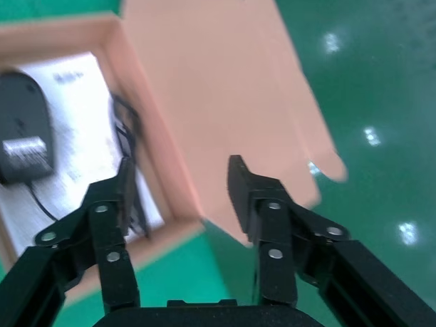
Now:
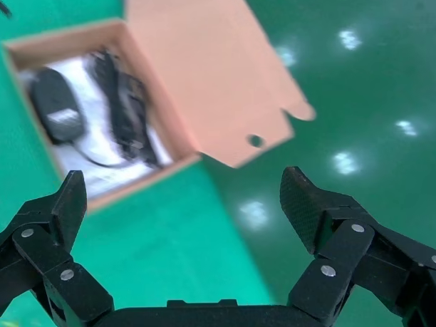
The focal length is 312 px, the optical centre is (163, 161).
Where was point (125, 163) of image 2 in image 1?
hidden
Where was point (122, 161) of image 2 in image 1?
hidden
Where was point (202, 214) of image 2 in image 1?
[196, 290]
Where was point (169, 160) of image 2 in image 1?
[159, 220]
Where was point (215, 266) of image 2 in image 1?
out of view
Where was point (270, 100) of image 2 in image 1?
[297, 147]
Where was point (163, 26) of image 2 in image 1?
[172, 33]
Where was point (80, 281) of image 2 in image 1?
on the gripper
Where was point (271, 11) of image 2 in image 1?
[306, 26]
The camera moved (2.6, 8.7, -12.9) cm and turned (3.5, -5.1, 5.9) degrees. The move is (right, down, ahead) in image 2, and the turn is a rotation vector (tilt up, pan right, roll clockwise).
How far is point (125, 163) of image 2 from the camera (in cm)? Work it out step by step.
Match in image 1: hidden, so can't triangulate
Estimated depth ≈ 45.4 cm
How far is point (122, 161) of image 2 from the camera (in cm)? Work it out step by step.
Match in image 1: hidden, so can't triangulate
Estimated depth ≈ 45.4 cm
